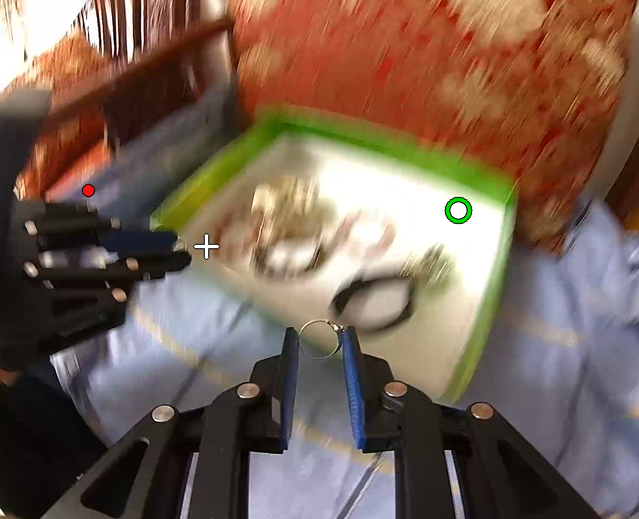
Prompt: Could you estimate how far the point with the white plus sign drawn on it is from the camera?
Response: The depth is 29.7 centimeters.

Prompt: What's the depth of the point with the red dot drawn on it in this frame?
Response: Close to 26.1 centimeters.

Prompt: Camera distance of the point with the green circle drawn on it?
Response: Roughly 27.2 centimeters from the viewpoint.

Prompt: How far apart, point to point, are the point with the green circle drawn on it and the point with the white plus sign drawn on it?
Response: ~27.4 centimeters

